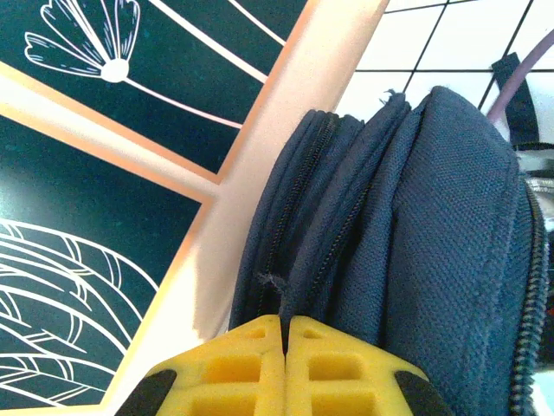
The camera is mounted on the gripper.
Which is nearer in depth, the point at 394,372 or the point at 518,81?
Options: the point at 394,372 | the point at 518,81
the point at 394,372
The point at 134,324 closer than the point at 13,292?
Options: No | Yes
No
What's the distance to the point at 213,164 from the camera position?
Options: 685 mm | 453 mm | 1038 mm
453 mm
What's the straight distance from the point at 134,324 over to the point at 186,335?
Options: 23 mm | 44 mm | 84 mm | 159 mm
84 mm
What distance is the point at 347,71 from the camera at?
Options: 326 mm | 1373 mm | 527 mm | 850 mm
527 mm
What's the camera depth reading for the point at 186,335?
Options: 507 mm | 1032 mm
507 mm
